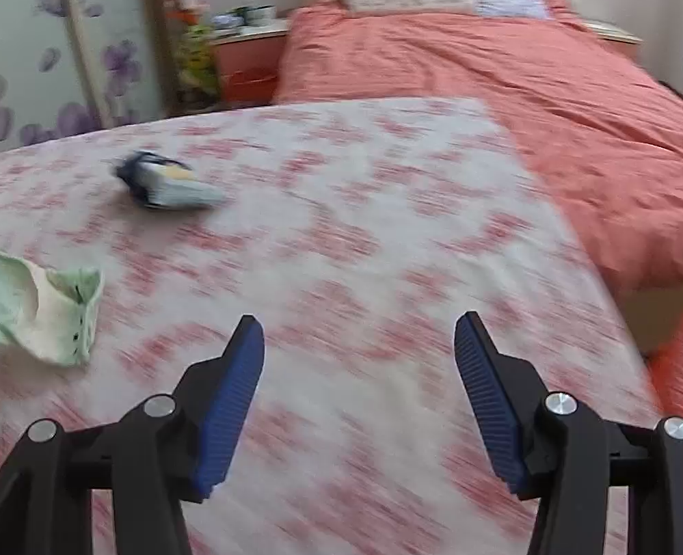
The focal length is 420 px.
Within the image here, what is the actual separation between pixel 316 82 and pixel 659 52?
2667 millimetres

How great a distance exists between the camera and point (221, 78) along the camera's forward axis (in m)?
2.085

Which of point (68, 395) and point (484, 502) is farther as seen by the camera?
point (68, 395)

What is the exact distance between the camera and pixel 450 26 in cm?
154.2

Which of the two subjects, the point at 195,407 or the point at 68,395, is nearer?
the point at 195,407

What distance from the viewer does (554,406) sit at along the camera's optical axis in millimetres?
76

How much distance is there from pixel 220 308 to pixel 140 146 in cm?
26.5

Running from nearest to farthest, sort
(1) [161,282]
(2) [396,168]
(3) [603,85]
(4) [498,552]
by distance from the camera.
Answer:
(4) [498,552], (1) [161,282], (2) [396,168], (3) [603,85]

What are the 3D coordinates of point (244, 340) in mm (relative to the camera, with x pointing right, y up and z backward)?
(-25, -16, -106)

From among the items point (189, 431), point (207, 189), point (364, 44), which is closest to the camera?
point (189, 431)

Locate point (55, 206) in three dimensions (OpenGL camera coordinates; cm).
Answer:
(-27.8, 5.9, -33.4)

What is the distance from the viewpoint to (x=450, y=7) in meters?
1.689

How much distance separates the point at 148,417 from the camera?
75 millimetres

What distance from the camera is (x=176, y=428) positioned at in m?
0.075

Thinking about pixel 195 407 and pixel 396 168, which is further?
pixel 396 168

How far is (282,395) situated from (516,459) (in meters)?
0.145

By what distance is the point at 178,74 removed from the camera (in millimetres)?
2118

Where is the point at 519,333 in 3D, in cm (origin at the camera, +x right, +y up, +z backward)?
(9.6, -3.3, -21.3)

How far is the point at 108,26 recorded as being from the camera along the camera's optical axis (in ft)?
4.815

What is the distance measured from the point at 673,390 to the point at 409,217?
210mm

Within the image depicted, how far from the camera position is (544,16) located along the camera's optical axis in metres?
1.659

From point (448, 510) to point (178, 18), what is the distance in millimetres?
2431

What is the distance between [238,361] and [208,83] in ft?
7.824
